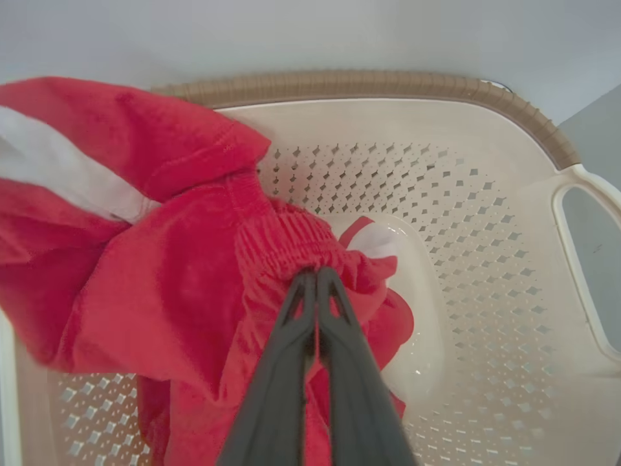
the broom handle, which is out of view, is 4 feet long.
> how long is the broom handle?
4 feet
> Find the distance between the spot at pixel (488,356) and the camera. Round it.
0.21 metres
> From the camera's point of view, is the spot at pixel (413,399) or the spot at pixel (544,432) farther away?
The spot at pixel (413,399)
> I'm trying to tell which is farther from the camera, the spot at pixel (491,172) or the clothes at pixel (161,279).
The spot at pixel (491,172)
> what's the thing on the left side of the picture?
a red and white piece of fabric
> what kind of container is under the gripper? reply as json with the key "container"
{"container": "white plastic basket with small holes"}
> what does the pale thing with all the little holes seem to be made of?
plastic
